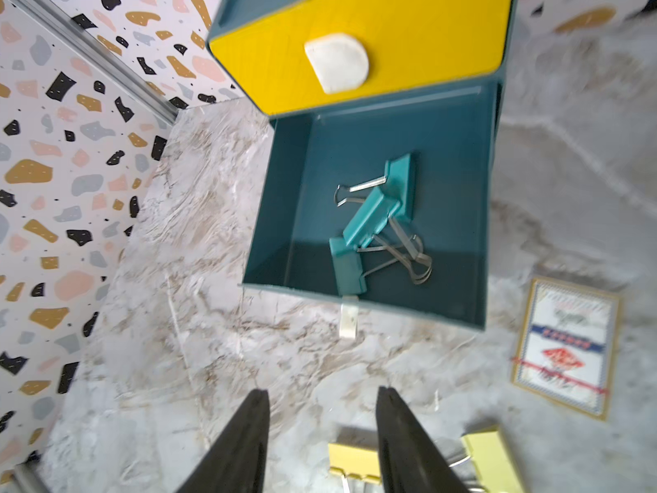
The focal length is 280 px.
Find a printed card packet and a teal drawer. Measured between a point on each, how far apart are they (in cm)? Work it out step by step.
Printed card packet: pixel (567, 346), depth ≈ 21.7 cm
Teal drawer: pixel (447, 192), depth ≈ 23.8 cm
Gap across the image ≈ 14.5 cm
Depth gap = 23.8 − 21.7 = 2.1 cm
Straight-line distance = √(gap across the image² + depth gap²) = √(14.5² + 2.1²) = 14.7 cm
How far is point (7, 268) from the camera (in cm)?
47.9
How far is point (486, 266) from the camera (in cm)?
16.8
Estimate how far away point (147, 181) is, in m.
0.662
